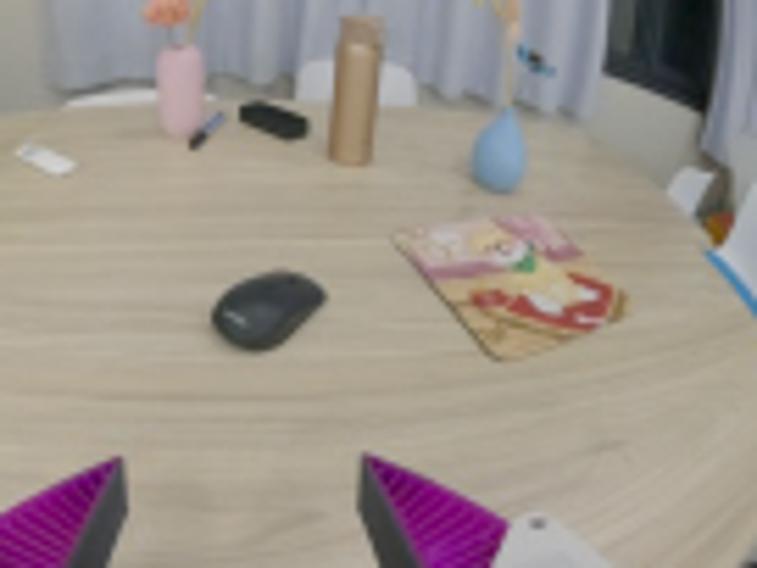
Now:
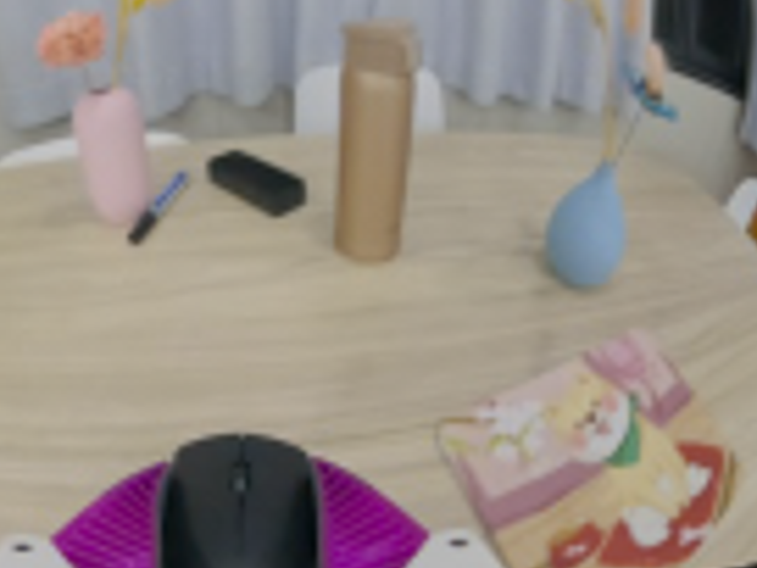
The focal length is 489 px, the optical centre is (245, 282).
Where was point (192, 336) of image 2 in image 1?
[239, 191]
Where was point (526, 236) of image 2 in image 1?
[460, 163]
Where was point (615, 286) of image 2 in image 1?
[525, 195]
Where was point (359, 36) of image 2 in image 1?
[349, 22]
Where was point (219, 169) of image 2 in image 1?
[247, 112]
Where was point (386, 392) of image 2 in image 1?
[361, 220]
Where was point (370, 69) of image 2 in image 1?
[355, 42]
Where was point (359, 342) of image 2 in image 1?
[344, 199]
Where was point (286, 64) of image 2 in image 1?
[290, 55]
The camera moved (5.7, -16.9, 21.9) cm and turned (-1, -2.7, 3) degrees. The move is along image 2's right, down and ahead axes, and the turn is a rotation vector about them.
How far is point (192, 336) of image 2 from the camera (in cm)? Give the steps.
Match in image 1: (239, 191)
Lens distortion: small
With the camera's turn undone = (239, 191) rotated by (1, 2.7, -3) degrees = (257, 182)
Parallax in y = 182 − 336 = -154 px
Pixels from centre = 182 − 282 = -100 px
Depth = (focal length × move down − pixels from centre × move ahead) / parallax = (489 × (-16.9) − (-100) × 21.9) / (-154) = (-8264.1 − (-2190)) / (-154) = -6074.1 / (-154) = 39.4 cm
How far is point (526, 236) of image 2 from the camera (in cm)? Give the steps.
Match in image 1: (460, 163)
Lens distortion: too large to triangulate
Depth by eye ≈ 47.5 cm
